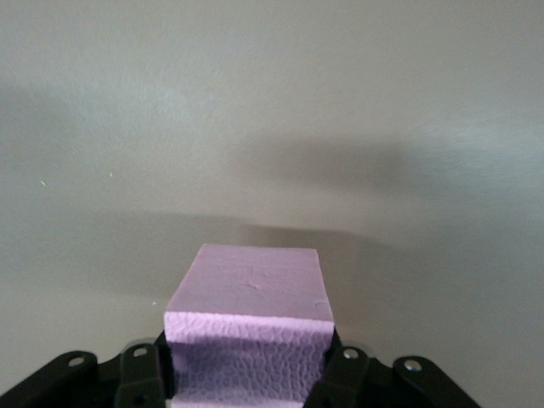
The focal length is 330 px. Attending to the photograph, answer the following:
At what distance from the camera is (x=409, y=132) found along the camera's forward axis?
8.76 inches

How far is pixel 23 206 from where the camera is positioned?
24.3 centimetres

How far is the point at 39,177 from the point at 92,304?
10.5 centimetres

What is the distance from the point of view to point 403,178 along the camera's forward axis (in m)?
0.229

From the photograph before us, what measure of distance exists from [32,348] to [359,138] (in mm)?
307

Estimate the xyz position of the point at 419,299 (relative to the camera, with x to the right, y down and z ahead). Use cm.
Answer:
(11.0, 7.0, 24.8)

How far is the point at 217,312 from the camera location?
11.6cm

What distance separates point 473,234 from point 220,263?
188 millimetres

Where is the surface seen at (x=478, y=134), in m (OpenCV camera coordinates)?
(0.138, -0.049, 0.221)

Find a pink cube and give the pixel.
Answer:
(246,289)

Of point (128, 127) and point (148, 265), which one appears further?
point (148, 265)

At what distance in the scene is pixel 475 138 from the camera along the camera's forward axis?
0.222 meters

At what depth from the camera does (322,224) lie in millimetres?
238

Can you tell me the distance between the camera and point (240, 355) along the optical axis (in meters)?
0.119

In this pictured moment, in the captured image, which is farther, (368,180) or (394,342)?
(394,342)

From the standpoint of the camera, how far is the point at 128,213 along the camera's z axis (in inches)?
9.50

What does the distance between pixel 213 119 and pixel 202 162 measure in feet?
0.101

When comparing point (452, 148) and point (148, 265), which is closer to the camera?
point (452, 148)
